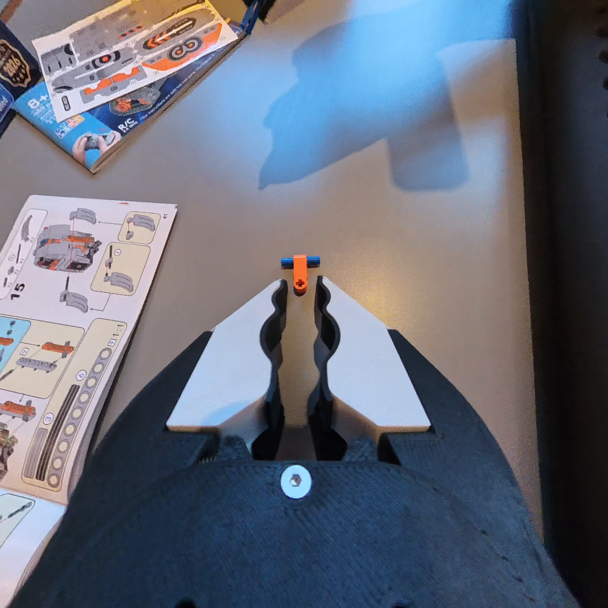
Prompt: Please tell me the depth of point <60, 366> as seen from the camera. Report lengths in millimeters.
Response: 151 millimeters

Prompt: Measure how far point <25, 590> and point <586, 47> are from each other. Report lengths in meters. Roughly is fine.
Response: 0.32 meters

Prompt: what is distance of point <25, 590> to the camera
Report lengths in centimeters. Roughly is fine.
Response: 4 centimeters

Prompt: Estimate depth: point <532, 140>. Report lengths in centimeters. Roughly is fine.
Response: 16 centimeters

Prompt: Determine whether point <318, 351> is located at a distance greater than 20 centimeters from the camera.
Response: No

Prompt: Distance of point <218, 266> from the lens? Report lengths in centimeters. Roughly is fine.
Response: 17 centimeters

